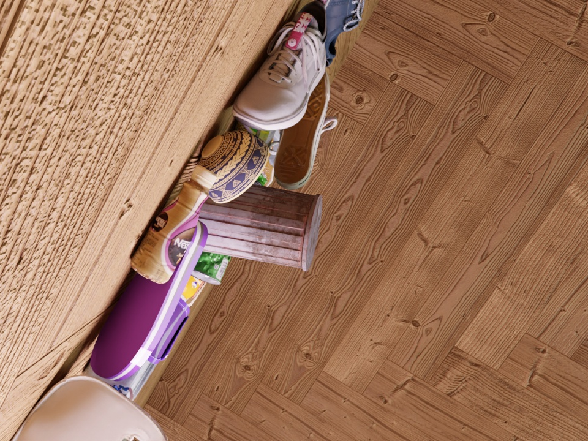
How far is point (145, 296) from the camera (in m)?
0.794
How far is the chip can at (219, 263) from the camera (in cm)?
101.7
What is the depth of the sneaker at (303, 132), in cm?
97.5
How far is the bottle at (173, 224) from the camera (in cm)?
76.5
